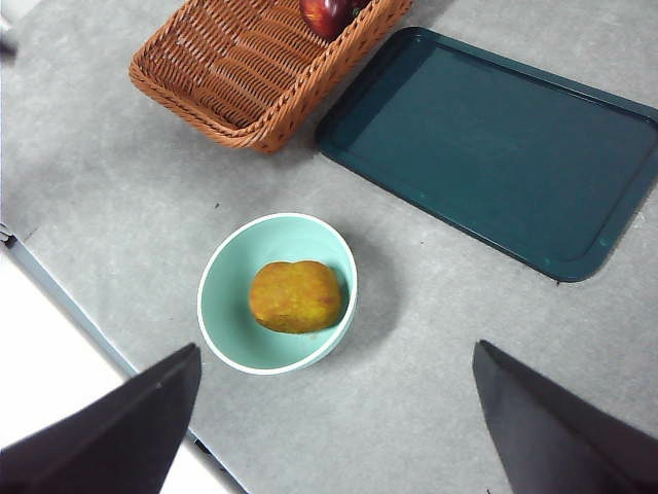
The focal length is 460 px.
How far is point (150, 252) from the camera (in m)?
0.440
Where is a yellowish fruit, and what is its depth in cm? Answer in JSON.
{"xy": [295, 296], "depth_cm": 33.4}
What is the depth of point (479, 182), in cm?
38.1
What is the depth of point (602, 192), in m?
0.353
